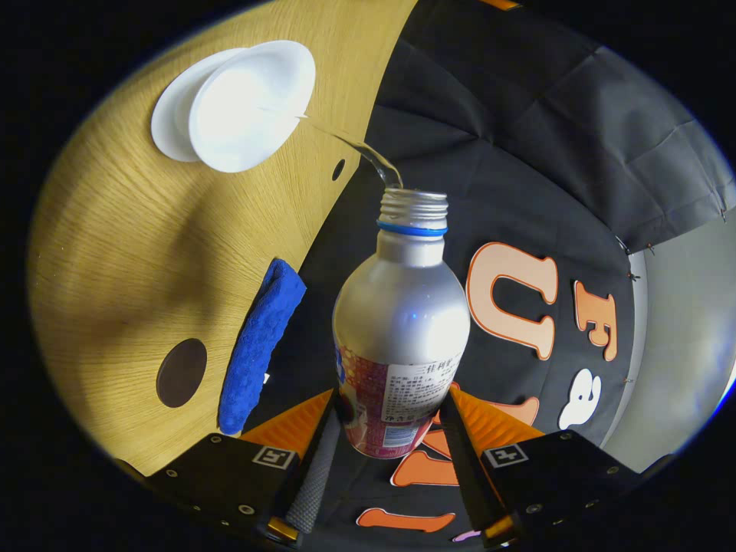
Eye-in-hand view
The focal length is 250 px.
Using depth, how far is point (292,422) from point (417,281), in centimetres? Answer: 9.2 centimetres
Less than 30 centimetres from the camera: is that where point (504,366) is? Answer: No
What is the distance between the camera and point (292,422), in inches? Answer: 3.6 inches
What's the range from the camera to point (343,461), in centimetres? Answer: 36.3 centimetres
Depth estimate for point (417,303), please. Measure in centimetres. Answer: 7.9 centimetres
